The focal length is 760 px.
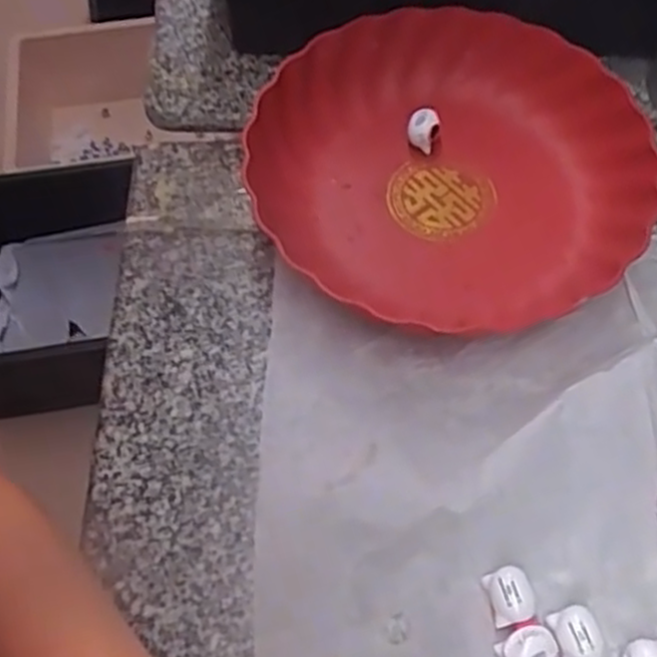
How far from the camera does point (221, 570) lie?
1.261 ft

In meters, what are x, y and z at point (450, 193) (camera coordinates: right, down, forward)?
(0.081, -0.089, 0.506)

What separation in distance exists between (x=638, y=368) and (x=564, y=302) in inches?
2.10

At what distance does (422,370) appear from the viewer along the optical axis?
1.438 feet

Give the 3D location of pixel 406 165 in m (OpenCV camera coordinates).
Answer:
(0.053, -0.110, 0.522)

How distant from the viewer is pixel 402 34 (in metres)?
0.537

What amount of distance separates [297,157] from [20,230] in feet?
3.689

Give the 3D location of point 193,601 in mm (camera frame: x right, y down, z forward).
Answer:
(-67, 135, 376)

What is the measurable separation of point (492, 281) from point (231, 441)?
7.34 inches

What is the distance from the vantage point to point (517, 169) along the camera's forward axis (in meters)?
0.522

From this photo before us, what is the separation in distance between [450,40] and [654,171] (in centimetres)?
17.4

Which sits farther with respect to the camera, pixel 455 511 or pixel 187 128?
pixel 187 128

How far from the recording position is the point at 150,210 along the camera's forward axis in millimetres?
515

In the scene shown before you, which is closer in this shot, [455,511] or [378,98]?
[455,511]

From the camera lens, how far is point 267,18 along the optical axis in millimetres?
575

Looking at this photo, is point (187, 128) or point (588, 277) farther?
point (187, 128)

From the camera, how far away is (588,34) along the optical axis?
565mm

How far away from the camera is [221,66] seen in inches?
22.70

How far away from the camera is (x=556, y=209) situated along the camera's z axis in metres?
0.491

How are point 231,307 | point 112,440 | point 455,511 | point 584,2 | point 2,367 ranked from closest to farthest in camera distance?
point 455,511 → point 112,440 → point 231,307 → point 584,2 → point 2,367

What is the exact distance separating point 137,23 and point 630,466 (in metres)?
1.564

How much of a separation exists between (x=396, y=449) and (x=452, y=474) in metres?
0.033

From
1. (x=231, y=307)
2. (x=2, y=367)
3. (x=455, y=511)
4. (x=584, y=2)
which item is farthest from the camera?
(x=2, y=367)
